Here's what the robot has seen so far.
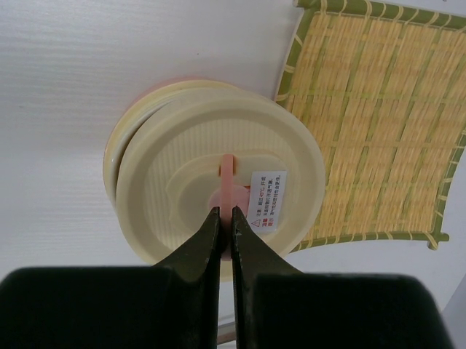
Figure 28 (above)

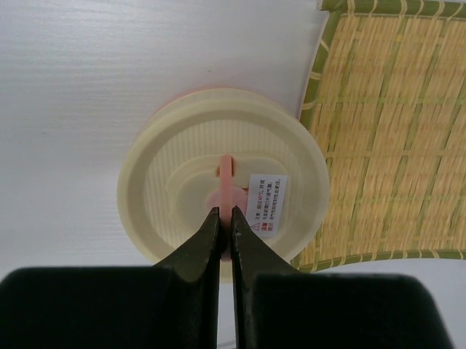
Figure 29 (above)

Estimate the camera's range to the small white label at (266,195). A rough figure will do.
16 cm.
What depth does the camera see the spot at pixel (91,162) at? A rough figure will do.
20 cm.
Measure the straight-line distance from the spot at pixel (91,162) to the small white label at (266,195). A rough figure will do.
13 cm.
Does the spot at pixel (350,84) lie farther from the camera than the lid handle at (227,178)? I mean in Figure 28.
Yes.
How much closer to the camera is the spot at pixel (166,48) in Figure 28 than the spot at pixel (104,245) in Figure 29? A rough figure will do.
4 cm.
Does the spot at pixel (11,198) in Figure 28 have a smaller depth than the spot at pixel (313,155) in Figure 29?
No.
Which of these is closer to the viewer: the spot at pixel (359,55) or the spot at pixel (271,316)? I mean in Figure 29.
The spot at pixel (271,316).
